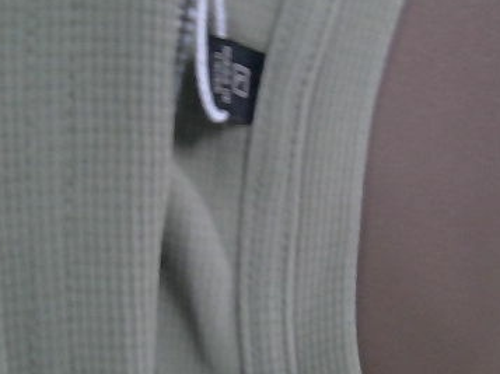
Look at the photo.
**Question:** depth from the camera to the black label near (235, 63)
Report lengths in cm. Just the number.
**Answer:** 13.8

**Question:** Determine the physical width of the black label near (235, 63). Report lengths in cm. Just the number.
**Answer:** 1.0

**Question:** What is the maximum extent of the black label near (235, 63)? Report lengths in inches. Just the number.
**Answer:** 0.6

